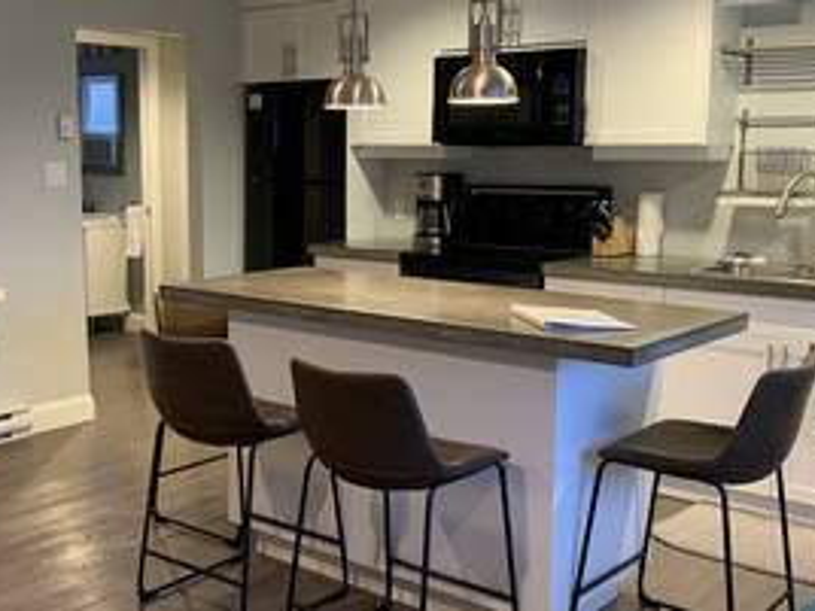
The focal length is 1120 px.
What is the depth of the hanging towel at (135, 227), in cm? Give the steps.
Endpoints: (135, 203), (135, 258)
Physical size ≈ 36.3 cm
Size in the image = 258 - 203 = 55 px
Depth = focal length * physical size / size in the image = 1120 * 36.3 / 55 = 739.2 cm
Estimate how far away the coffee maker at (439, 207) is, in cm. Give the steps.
Endpoints: (439, 171), (437, 252)
Physical size ≈ 40.7 cm
Size in the image = sqrt((439 - 437)^2 + (252 - 171)^2) = 81 px
Depth = focal length * physical size / size in the image = 1120 * 40.7 / 81 = 562.8 cm
